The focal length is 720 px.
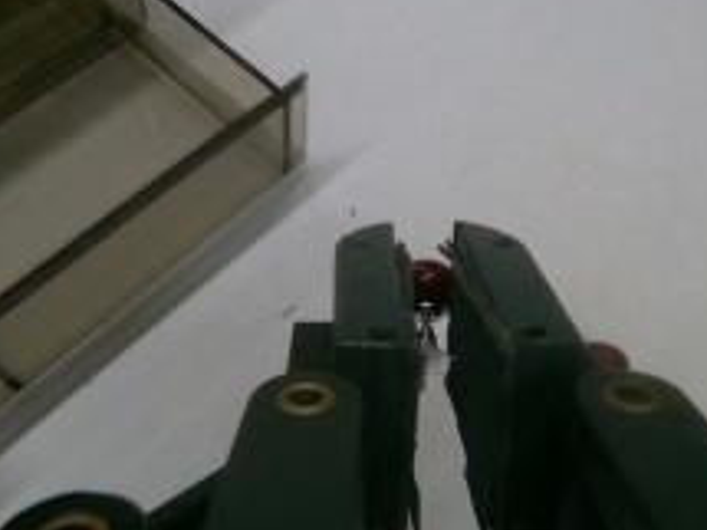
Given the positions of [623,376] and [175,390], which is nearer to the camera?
[623,376]

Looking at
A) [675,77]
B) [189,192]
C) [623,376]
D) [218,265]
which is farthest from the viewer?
[675,77]

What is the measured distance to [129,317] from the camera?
5.91 inches

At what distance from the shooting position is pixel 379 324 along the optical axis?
8.1cm

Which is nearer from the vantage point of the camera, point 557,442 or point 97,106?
point 557,442

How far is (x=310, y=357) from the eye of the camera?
0.088 meters

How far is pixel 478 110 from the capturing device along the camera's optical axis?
182 mm

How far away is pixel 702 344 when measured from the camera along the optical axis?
0.513 ft

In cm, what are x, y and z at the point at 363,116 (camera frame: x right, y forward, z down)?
(0.2, 17.9, -3.7)

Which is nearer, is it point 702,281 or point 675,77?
point 702,281

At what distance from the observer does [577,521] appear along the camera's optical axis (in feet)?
0.238

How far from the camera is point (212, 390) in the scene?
0.474ft

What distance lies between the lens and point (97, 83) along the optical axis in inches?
6.91

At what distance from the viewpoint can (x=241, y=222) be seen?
0.162 metres

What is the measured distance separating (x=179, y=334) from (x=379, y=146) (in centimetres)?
6.6

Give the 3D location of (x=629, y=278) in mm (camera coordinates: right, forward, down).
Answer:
(63, 162, 3)

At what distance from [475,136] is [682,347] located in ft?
0.224

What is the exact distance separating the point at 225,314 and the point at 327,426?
8.8 centimetres

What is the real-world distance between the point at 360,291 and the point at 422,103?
10.5 centimetres

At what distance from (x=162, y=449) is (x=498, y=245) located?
80 millimetres

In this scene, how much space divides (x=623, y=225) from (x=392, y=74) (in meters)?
0.069

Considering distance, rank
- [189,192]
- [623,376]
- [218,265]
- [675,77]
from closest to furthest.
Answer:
[623,376]
[189,192]
[218,265]
[675,77]

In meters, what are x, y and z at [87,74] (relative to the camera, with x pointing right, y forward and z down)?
(-0.067, 0.177, -0.048)
